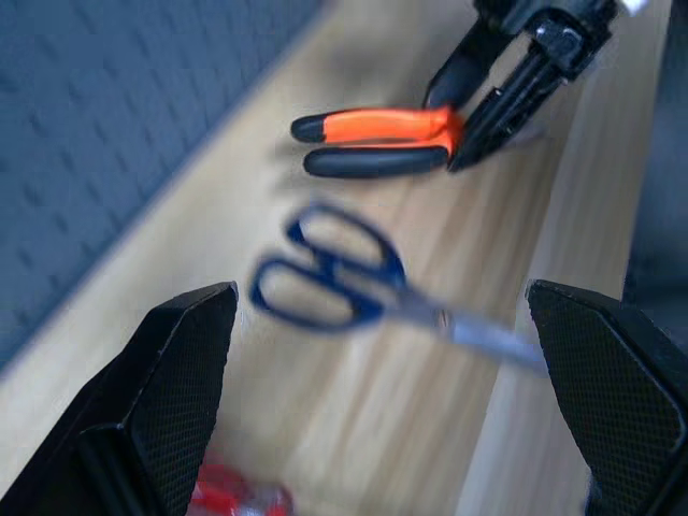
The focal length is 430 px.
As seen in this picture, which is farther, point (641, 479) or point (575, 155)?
point (575, 155)

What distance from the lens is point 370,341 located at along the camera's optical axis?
217 mm

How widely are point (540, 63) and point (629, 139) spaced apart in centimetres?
12.1

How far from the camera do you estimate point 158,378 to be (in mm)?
65

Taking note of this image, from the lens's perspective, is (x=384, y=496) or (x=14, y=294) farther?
(x=14, y=294)

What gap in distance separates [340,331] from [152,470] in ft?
0.525

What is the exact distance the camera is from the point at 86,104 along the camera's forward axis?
0.714 feet

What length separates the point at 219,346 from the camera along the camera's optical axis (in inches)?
3.61

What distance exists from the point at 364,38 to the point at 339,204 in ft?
0.570

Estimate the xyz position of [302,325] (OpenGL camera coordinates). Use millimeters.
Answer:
(-22, -34, -222)

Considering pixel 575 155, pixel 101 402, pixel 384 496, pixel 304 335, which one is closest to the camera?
pixel 101 402

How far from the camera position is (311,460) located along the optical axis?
0.190m

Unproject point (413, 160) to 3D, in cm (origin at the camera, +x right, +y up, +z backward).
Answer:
(3.9, 5.7, -23.9)

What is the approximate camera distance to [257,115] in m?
0.304

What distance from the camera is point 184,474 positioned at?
0.071 m

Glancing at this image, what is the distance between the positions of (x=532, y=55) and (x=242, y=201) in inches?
7.04

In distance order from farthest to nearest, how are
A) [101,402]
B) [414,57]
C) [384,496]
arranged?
[414,57]
[384,496]
[101,402]

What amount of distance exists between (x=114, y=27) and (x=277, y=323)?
0.569 ft

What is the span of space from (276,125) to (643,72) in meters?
0.280

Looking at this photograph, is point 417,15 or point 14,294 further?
point 417,15

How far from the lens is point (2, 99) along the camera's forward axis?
0.595ft

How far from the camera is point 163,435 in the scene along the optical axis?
65 millimetres

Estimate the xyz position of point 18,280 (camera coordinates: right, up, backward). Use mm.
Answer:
(-175, -10, -225)
